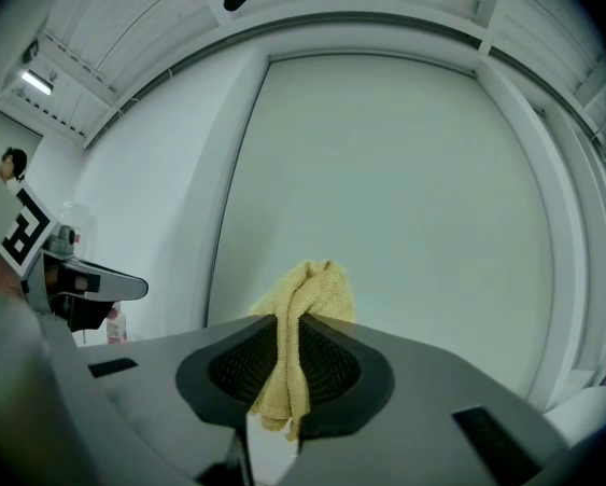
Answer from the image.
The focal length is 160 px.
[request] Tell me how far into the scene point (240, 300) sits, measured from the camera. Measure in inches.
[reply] Around 20.3 inches.
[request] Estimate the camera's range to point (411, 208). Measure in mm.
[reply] The depth is 463 millimetres.
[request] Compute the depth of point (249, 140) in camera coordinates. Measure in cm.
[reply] About 63.2 centimetres from the camera.
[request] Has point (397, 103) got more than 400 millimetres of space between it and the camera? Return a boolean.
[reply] true
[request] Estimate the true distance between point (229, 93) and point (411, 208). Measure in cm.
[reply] Best guess: 90.4 centimetres.
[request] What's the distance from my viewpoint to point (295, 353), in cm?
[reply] About 10.4 centimetres from the camera.
